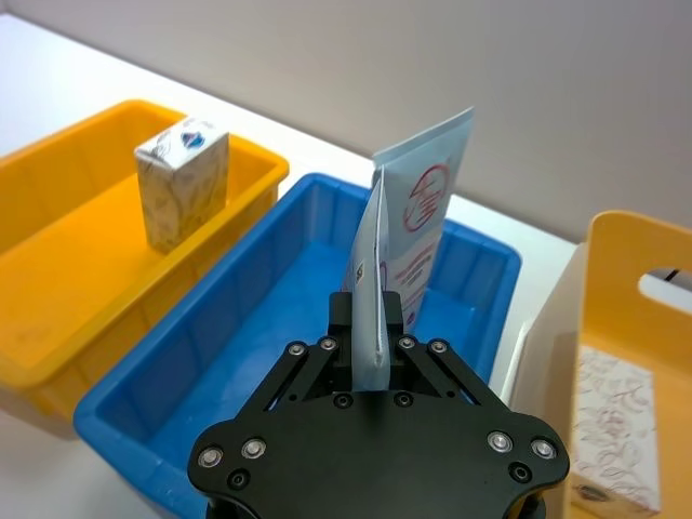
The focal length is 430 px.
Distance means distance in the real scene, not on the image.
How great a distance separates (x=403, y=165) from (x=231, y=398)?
0.18 metres

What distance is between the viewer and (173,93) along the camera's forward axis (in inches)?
20.63

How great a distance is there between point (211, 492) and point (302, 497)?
0.85 inches

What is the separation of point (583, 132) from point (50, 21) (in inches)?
27.76

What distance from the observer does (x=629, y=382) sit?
28.3 centimetres

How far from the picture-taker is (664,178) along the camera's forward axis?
358mm

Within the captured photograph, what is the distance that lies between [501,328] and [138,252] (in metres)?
0.28

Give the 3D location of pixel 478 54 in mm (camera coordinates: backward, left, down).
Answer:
(-368, -114, -177)

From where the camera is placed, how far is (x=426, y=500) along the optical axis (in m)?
0.09

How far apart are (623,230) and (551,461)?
0.23m

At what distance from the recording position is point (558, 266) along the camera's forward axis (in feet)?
1.39

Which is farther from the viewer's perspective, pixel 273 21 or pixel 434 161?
pixel 273 21

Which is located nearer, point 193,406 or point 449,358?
point 449,358

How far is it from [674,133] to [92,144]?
0.48m

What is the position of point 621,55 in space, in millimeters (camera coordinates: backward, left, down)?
(-317, -206, -152)

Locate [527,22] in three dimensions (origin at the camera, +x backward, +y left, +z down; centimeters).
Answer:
(-33.3, -14.2, -18.6)

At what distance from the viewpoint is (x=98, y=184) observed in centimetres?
37.4

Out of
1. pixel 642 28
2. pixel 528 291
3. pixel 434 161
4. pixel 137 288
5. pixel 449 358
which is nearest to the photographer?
pixel 449 358

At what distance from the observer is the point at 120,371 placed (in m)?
0.20

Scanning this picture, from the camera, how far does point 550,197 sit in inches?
16.66

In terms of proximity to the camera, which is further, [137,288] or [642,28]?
[642,28]

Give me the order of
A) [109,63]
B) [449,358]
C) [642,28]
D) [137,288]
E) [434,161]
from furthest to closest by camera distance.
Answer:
1. [109,63]
2. [642,28]
3. [137,288]
4. [434,161]
5. [449,358]

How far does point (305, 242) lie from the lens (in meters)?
0.38
